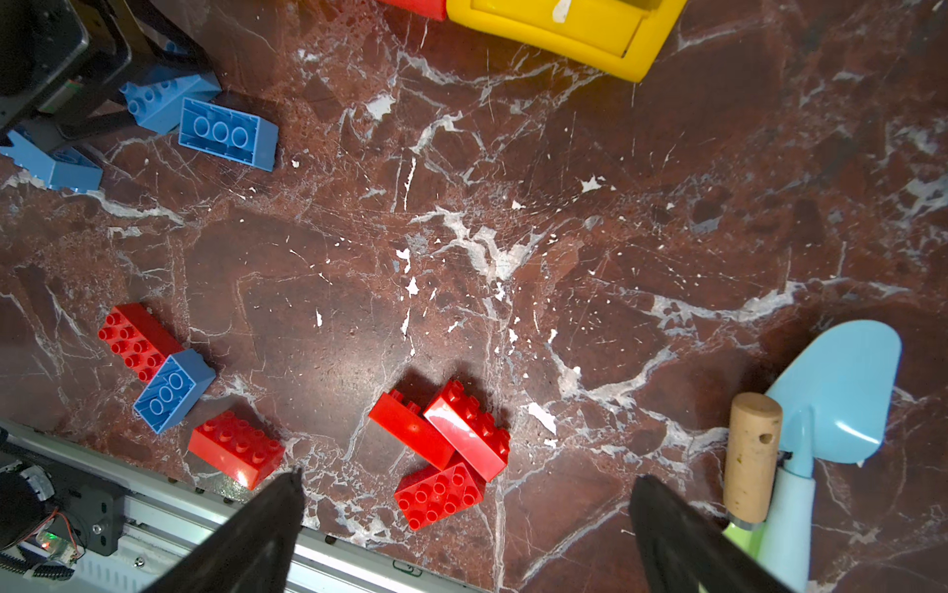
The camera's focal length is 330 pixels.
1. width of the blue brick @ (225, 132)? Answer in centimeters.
3.3cm
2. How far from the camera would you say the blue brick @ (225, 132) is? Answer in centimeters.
24.8cm
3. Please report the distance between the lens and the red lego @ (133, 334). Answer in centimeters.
28.2cm
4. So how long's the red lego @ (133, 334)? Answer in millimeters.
60mm
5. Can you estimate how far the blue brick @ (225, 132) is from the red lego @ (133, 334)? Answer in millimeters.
179mm
